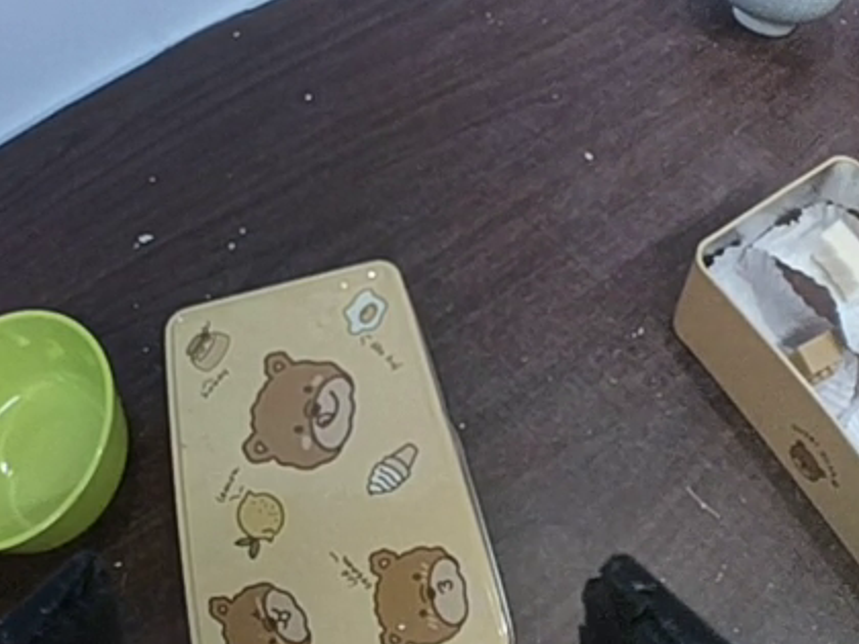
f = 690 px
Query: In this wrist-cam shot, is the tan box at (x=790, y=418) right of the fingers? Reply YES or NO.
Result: YES.
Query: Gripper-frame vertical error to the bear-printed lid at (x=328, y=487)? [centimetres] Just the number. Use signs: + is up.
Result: -10.8
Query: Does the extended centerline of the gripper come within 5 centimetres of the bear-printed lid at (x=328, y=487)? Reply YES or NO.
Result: NO.
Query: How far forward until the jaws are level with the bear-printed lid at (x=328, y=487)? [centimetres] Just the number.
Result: 13.4
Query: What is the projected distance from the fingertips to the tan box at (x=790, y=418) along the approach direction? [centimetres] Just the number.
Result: 11.2
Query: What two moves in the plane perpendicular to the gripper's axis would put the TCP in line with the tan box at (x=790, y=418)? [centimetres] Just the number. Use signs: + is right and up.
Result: [16.8, -6.5]
